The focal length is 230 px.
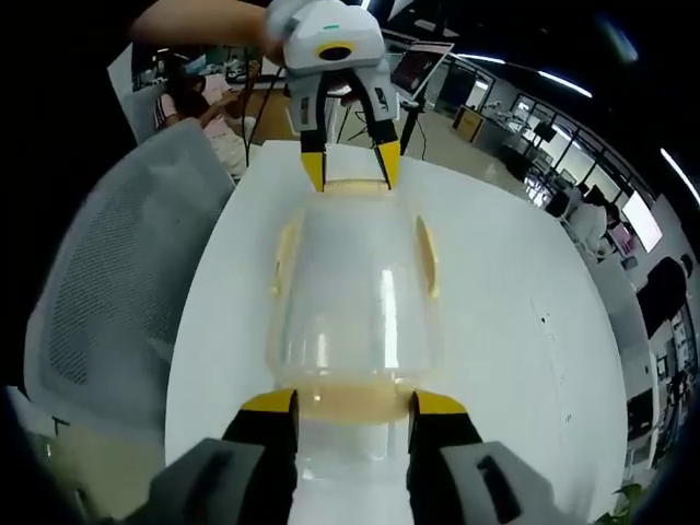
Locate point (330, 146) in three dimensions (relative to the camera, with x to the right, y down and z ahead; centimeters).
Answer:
(-5.3, -34.9, 52.4)

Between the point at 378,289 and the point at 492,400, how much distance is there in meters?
0.220

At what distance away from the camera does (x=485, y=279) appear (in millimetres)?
355

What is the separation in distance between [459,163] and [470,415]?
3.216 metres

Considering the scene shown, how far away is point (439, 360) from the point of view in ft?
0.820

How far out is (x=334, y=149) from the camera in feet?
1.691

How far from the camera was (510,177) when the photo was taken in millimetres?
2983

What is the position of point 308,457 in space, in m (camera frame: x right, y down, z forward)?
(-0.041, 0.172, 0.172)

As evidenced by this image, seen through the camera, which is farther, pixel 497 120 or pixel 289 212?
pixel 497 120

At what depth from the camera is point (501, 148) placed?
3.230 metres

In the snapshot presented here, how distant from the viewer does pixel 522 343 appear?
29.3 cm

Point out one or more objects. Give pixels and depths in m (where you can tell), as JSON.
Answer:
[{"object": "white table", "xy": [503, 328], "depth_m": 0.303}, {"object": "clear plastic container", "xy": [350, 295]}, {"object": "grey mesh chair", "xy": [109, 284]}]

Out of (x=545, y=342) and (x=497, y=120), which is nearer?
(x=545, y=342)

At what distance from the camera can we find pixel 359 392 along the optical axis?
11.9cm

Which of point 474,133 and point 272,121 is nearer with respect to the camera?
point 272,121

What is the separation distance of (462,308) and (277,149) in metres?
0.528

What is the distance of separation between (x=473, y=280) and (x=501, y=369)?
0.501 ft

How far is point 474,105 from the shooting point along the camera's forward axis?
365.3cm
